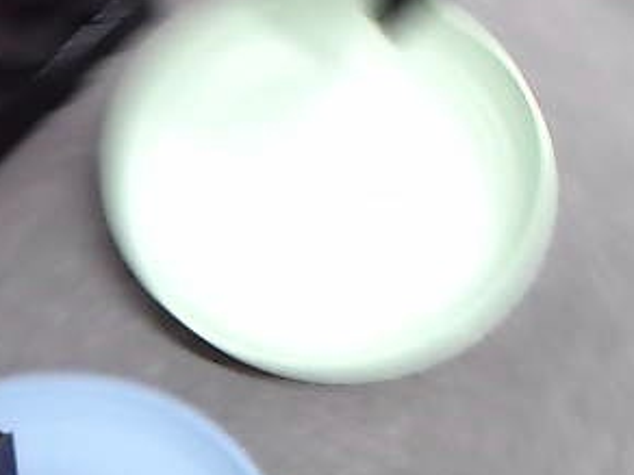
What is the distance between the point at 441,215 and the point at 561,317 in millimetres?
79

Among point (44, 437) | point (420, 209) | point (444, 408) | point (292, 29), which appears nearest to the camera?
point (44, 437)

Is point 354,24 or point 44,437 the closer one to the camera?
point 44,437

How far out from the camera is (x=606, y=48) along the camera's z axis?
580 mm

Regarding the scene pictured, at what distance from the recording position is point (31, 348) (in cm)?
44.5

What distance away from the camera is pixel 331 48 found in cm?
54.1

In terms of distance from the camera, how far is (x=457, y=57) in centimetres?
52.5

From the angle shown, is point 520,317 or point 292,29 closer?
point 520,317

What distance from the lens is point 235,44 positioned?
0.53 meters

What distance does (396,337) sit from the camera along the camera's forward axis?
45.4 cm

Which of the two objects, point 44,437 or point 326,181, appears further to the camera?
point 326,181

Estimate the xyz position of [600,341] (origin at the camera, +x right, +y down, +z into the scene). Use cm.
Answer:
(13.3, 4.9, 45.9)

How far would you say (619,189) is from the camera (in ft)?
1.69

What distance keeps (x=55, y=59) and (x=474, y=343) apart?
26.2 cm

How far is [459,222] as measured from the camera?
0.50m

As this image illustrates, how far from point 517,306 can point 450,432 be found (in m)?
0.08

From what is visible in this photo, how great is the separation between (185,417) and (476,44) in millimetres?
255

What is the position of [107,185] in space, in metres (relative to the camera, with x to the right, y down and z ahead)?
(-0.106, -0.026, 0.502)

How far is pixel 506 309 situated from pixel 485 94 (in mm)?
121

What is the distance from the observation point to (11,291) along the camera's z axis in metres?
0.46

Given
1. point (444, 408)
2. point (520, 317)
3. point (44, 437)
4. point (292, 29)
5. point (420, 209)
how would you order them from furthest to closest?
point (292, 29) > point (420, 209) > point (520, 317) > point (444, 408) > point (44, 437)

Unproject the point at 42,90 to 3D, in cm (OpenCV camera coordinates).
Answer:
(-14.2, -7.6, 51.7)

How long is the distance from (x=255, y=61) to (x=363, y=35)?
61mm
